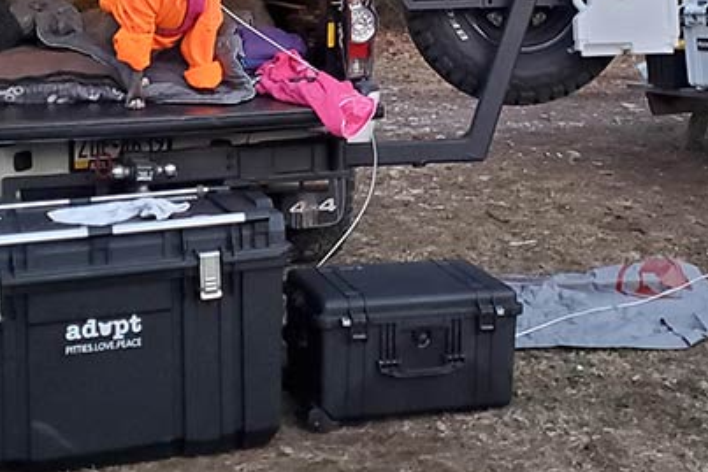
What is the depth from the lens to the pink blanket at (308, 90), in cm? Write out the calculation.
Opposite edges: (262, 64), (369, 123)
True size across the view ≈ 40.0 cm
Size in the image = sqrt((369 - 262)^2 + (123 - 64)^2) = 122 px
Focal length ≈ 1230 px
Distance from the camera = focal length * true size / size in the image = 1230 * 40.0 / 122 = 403.3 cm
